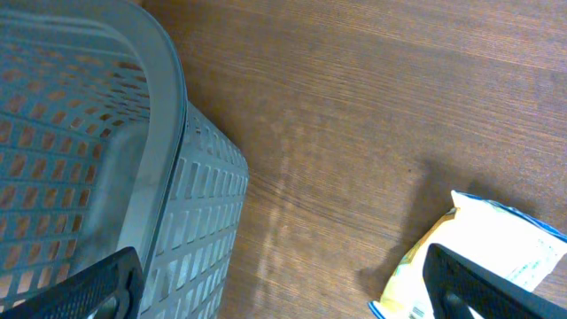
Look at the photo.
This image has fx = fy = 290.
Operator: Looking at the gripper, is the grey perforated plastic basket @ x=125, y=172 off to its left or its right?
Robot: Left
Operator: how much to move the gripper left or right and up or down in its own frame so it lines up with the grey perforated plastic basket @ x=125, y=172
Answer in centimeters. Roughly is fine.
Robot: Left: 24 cm, then down: 14 cm
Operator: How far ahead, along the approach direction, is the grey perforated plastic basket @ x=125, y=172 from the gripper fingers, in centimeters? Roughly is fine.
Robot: 31 cm
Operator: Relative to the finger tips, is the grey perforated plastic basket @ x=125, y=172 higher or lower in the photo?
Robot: Higher
